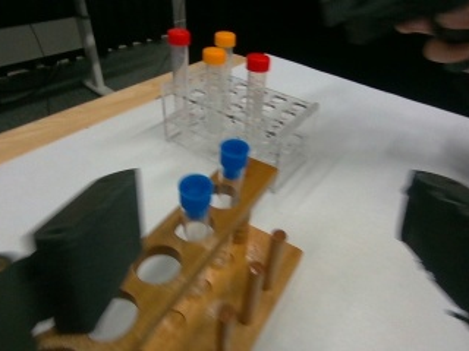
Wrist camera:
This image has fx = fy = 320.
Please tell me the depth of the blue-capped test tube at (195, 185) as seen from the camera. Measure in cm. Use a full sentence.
Relative to the camera, the blue-capped test tube at (195, 185) sits at a depth of 15.2 cm.
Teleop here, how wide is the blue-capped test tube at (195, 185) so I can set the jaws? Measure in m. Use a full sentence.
The real-world width of the blue-capped test tube at (195, 185) is close to 0.012 m.
